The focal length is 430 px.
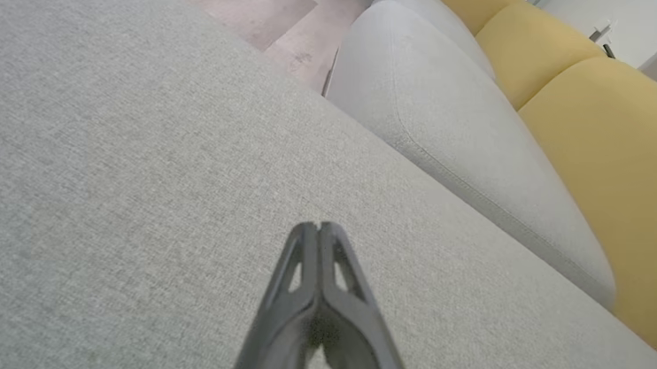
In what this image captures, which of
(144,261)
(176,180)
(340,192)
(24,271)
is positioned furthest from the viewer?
(340,192)

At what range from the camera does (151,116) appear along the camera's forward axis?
23.1cm

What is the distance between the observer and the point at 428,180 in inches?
16.83

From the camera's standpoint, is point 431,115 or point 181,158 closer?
point 181,158

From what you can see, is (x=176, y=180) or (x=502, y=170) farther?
(x=502, y=170)

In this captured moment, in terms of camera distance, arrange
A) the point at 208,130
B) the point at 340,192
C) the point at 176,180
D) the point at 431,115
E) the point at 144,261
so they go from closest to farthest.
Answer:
the point at 144,261 → the point at 176,180 → the point at 208,130 → the point at 340,192 → the point at 431,115

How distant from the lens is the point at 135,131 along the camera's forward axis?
216 millimetres

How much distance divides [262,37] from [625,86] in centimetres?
110.4

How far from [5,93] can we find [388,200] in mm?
241

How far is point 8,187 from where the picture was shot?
0.508ft

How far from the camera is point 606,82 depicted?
51.69 inches

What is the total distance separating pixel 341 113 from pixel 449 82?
545 millimetres

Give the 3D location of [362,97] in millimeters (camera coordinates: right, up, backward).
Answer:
(62, 160, -810)

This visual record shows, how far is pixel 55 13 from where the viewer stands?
9.72 inches

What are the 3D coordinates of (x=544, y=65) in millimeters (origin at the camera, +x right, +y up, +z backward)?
(813, 452, -1669)

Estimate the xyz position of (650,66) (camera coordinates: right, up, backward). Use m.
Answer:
(1.221, 0.448, -1.664)

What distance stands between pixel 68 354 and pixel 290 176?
0.532 feet

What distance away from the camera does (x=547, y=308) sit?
0.369m

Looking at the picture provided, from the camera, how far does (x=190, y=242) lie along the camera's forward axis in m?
0.188

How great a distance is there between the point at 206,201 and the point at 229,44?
0.703ft

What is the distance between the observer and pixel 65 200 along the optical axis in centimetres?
16.6

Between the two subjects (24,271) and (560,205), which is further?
(560,205)

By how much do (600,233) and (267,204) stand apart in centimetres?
95.4
